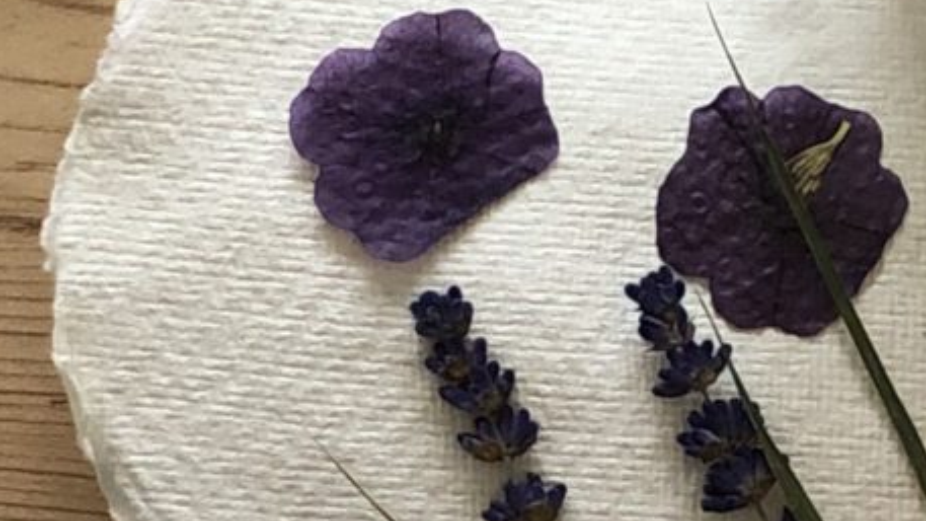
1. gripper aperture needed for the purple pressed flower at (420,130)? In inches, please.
1.1in
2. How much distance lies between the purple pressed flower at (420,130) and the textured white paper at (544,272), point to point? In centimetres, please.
2.1cm
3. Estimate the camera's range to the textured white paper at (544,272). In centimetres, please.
33.5cm
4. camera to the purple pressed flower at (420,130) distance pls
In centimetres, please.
33.3cm
